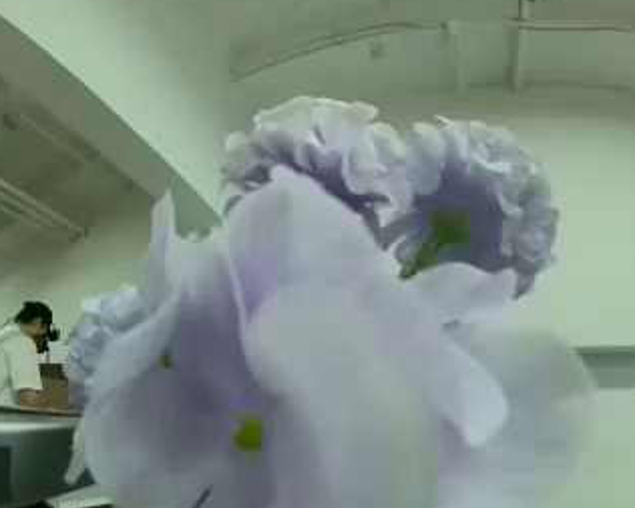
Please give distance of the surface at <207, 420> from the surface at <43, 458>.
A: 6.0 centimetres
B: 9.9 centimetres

A

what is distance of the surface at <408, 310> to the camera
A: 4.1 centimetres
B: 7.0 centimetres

B

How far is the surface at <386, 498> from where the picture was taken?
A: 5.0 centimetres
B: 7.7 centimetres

A

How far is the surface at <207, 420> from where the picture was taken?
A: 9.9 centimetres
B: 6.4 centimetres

B

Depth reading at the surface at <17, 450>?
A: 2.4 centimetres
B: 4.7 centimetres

B

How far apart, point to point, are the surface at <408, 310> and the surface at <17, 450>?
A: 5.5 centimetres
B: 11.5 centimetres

B

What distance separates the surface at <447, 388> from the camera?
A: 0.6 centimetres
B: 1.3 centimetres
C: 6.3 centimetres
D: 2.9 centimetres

C

